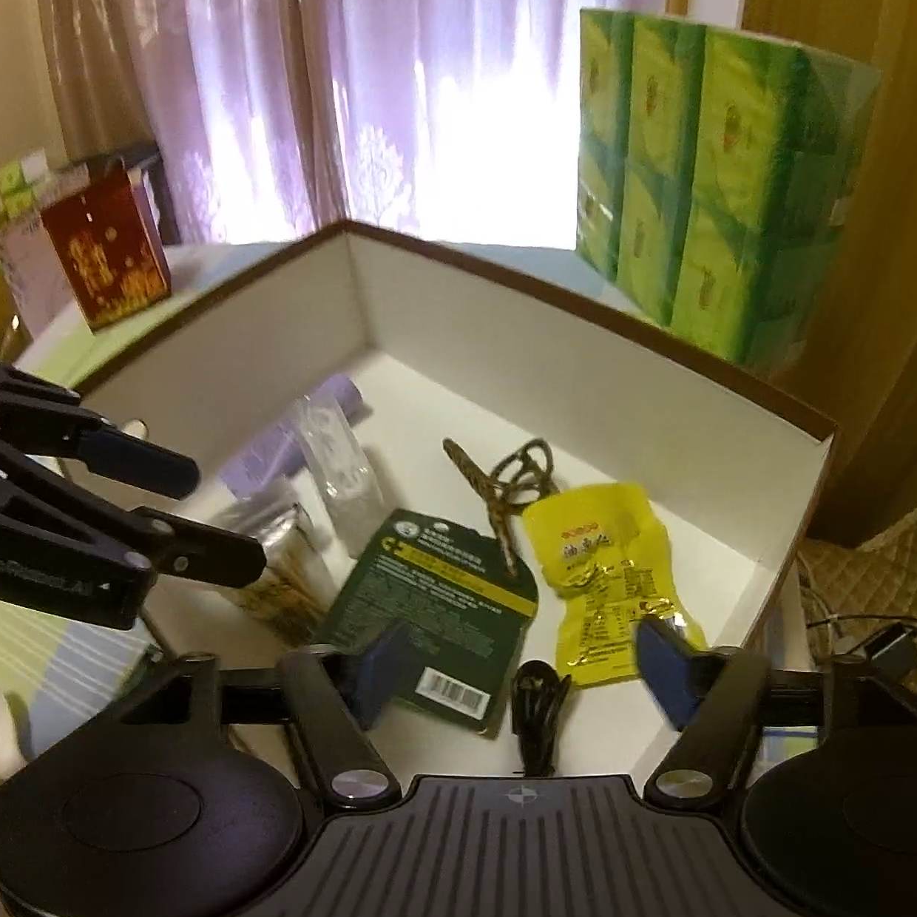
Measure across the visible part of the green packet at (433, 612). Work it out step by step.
Physical size: about 9.0 cm
Edges: (349, 575), (521, 651)
Apparent size = sqrt((521 - 349)^2 + (651 - 575)^2) = 188 px
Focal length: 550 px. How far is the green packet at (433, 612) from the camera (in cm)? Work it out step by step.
Depth = focal length * physical size / apparent size = 550 * 9.0 / 188 = 26.3 cm
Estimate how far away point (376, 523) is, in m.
0.289
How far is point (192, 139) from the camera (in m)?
1.125
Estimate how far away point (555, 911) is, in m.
0.039
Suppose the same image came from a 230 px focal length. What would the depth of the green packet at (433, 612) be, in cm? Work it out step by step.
Depth = focal length * physical size / apparent size = 230 * 9.0 / 188 = 11.0 cm
